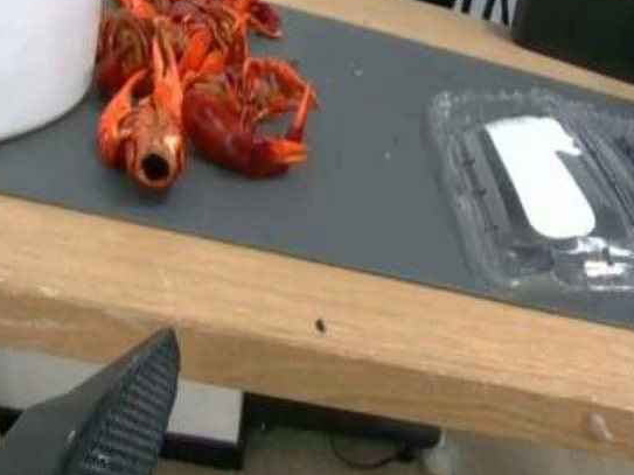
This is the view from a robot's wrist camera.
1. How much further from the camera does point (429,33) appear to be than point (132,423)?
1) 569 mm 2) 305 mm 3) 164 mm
1
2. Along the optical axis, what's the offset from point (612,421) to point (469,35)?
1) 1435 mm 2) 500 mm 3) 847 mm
2
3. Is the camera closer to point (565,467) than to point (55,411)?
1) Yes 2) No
2
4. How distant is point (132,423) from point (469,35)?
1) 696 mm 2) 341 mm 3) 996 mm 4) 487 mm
1
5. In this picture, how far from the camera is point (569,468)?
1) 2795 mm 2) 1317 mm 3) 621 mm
2
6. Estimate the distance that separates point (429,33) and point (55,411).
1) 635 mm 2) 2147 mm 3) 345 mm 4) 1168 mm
1
